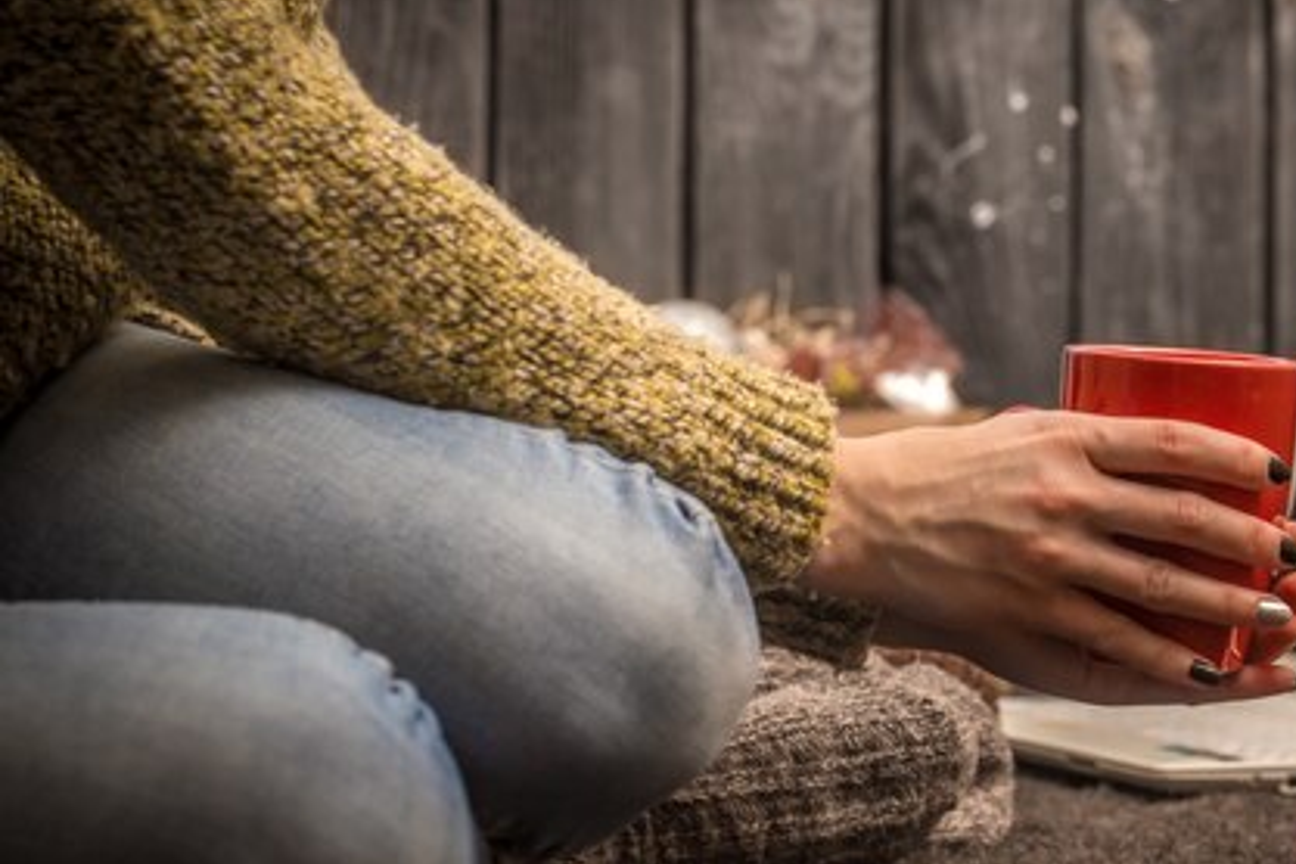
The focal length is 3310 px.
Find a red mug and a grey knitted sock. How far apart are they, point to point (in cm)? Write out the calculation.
Red mug: at (1207, 405), depth ≈ 110.6 cm
Grey knitted sock: at (781, 800), depth ≈ 130.2 cm
Gap in the image plane ≈ 21.5 cm
Depth gap = 130.2 - 110.6 = 19.6 cm
Straight-line distance = √(gap in the image plane² + depth gap²) = √(21.5² + 19.6²) = 29.1 cm
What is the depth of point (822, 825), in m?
1.310
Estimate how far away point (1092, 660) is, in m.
1.130
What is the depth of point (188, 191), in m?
1.034
